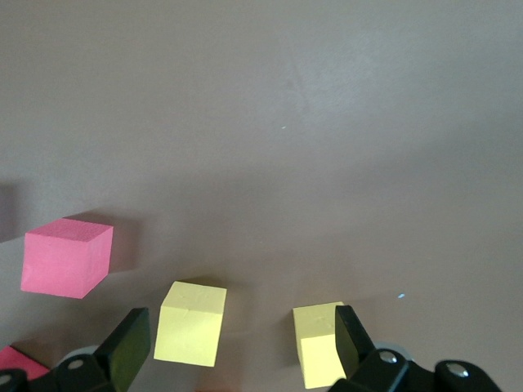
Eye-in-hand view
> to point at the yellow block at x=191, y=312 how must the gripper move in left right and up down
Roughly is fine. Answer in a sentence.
Adjust 2 inches to the left and 3 inches down.
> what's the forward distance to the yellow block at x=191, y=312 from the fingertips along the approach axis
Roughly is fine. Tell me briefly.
6 inches more.
